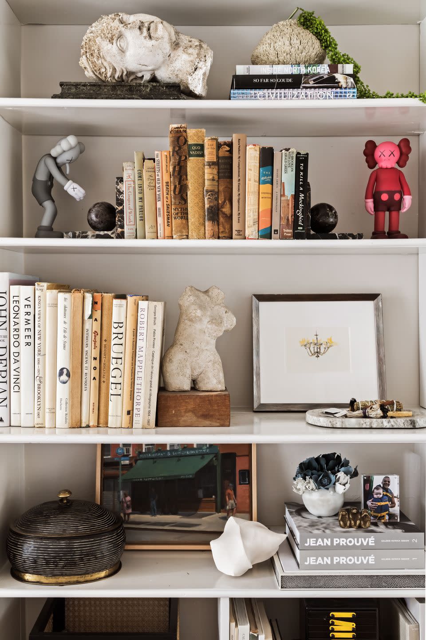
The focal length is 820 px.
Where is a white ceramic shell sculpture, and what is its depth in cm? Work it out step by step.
Location: (244, 546)
Edges: (213, 557), (284, 533)
Size in pixels = sqrt((284 - 213)**2 + (557 - 533)**2) = 75 px
Actual size ~ 19.7 cm
Depth = focal length * actual size / size in pixels = 820 * 19.7 / 75 = 215.4 cm
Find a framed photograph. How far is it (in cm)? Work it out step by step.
Location: (175, 490)
Edges: (96, 491), (254, 489)
Size in pixels = sqrt((254 - 96)**2 + (491 - 489)**2) = 158 px
Actual size ~ 45.7 cm
Depth = focal length * actual size / size in pixels = 820 * 45.7 / 158 = 237.2 cm
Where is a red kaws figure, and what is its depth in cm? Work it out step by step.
Location: (387, 185)
Edges: (387, 142), (387, 236)
Size in pixels = 236 - 142 = 94 px
Actual size ~ 25.3 cm
Depth = focal length * actual size / size in pixels = 820 * 25.3 / 94 = 220.7 cm
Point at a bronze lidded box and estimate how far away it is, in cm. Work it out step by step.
Location: (65, 542)
Edges: (5, 549), (124, 536)
Size in pixels = sqrt((124 - 5)**2 + (549 - 536)**2) = 120 px
Actual size ~ 30.7 cm
Depth = focal length * actual size / size in pixels = 820 * 30.7 / 120 = 209.8 cm
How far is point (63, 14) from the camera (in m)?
2.317
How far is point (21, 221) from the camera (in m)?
2.366
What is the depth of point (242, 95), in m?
2.101
